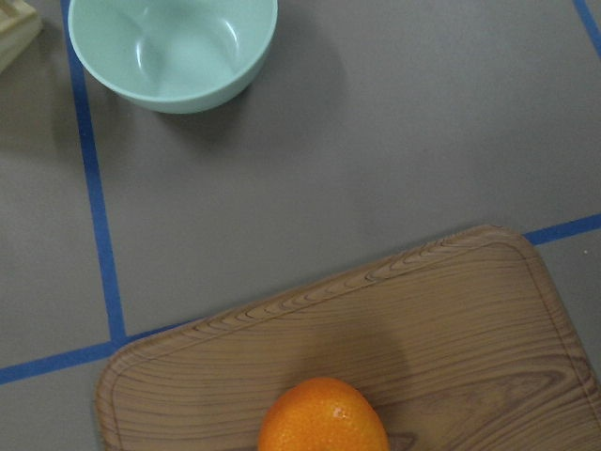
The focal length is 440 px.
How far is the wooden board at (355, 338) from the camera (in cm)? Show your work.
True size ≈ 25.0 cm
Opposite edges: (146, 338), (577, 338)
Size in pixels = 577 - 146 = 431 px
Depth = focal length × true size / size in pixels = 440 × 25.0 / 431 = 25.5 cm
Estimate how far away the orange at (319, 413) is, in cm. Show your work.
True size ≈ 5.5 cm
Opposite edges: (267, 413), (376, 413)
Size in pixels = 376 - 267 = 109 px
Depth = focal length × true size / size in pixels = 440 × 5.5 / 109 = 22.2 cm
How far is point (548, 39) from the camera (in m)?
0.309
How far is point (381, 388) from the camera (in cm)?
24.7
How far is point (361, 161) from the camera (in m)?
0.287
